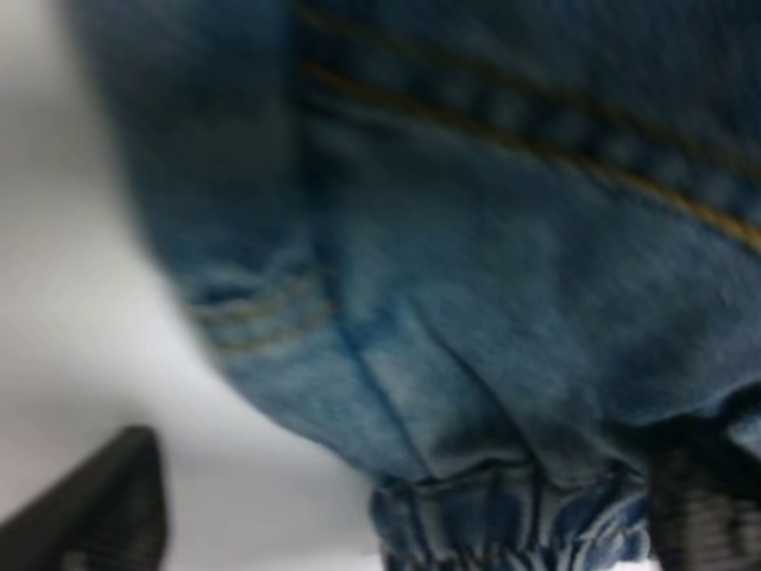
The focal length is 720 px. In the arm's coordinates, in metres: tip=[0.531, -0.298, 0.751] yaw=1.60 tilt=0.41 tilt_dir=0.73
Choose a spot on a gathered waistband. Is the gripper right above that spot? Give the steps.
Gathered waistband: at (500, 524)
Spot straight below the gripper: (398, 466)
Error right in the picture ≈ 0.018 m
Error up in the picture ≈ -0.017 m
Picture right, in the arm's axes = (cos(yaw), sin(yaw)) = (cos(1.60), sin(1.60)) = (-0.029, 1.000)
Picture up, in the arm's axes = (-sin(yaw), cos(yaw)) = (-1.000, -0.029)
Move = error right × picture right + error up × picture up = 0.018 × (-0.029, 1.000) + (-0.017) × (-1.000, -0.029) = (0.016, 0.018) m
Goal = tip + move = (0.531, -0.298) + (0.016, 0.018) = (0.547, -0.280) m
Length of the move = √(0.016² + 0.018²) = 0.024 m
Lined up (within 0.02 m)? 0.024 ≥ 0.02, so no
